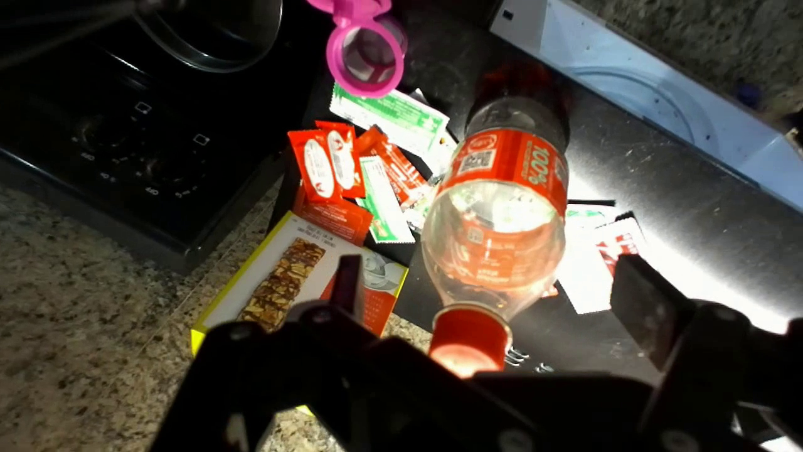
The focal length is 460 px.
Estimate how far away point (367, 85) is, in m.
0.320
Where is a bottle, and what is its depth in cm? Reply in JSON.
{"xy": [492, 234], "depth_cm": 20.7}
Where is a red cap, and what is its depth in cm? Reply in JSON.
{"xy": [469, 334], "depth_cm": 16.9}
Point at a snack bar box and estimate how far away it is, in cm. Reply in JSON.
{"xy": [297, 240], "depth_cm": 44.1}
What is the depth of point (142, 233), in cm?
46.7
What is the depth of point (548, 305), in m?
0.443
